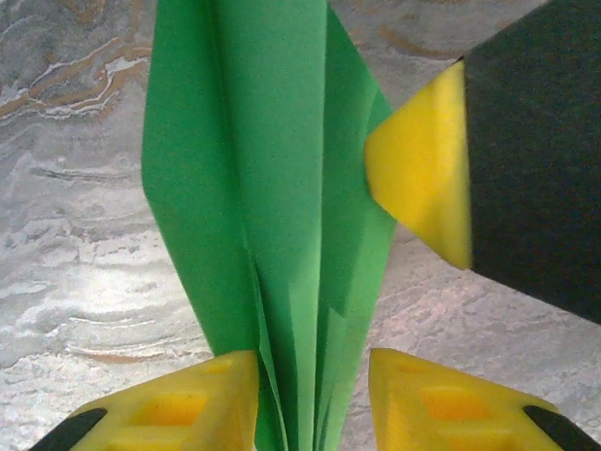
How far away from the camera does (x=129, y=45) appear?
109mm

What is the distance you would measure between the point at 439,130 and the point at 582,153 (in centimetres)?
2.1

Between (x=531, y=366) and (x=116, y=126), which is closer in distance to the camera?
(x=116, y=126)

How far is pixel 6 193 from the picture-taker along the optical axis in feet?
0.359

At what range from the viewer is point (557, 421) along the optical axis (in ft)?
0.190

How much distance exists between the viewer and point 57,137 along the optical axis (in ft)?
0.360

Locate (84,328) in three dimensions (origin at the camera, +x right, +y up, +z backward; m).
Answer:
(-0.065, -0.031, -0.116)

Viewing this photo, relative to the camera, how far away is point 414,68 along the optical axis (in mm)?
119

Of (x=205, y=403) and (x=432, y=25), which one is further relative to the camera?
(x=432, y=25)

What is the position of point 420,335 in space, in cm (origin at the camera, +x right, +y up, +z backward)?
(4.1, -3.8, -12.8)

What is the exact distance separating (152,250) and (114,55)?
0.057 meters

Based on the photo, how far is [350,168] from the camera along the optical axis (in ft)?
0.305

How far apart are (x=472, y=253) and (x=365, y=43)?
8.1cm

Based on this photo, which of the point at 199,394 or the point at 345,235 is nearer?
the point at 199,394

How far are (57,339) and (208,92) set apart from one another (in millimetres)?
89

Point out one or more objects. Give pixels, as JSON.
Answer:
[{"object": "half-folded green paper plane", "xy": [263, 188]}]

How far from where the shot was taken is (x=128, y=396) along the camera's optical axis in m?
0.069

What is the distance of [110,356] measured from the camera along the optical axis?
117 mm
